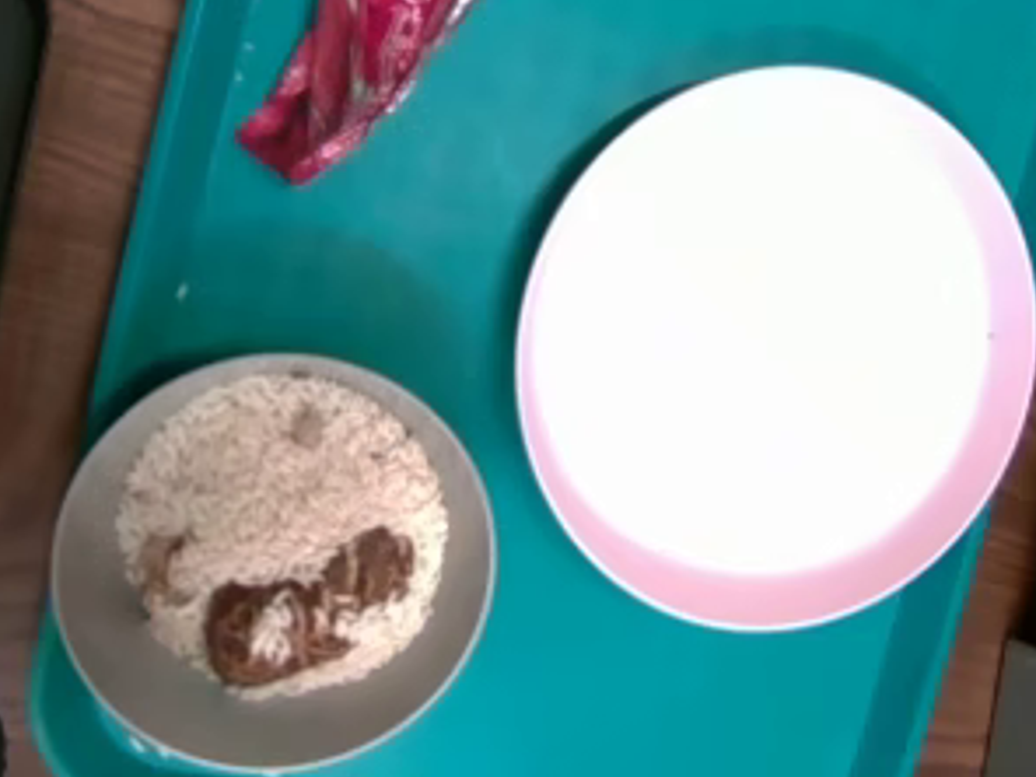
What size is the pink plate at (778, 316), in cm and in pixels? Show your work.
Actual size ≈ 18.9 cm
Edge pixels: (775, 68), (775, 628)
Apparent size = 628 - 68 = 560 px
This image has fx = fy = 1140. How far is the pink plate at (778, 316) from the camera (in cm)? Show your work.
Depth = focal length * actual size / apparent size = 1140 * 18.9 / 560 = 38.5 cm
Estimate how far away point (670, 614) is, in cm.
39.6
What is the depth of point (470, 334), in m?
0.367
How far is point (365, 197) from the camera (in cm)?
35.4
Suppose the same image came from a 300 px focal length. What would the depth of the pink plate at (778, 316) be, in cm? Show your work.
Depth = focal length * actual size / apparent size = 300 * 18.9 / 560 = 10.1 cm
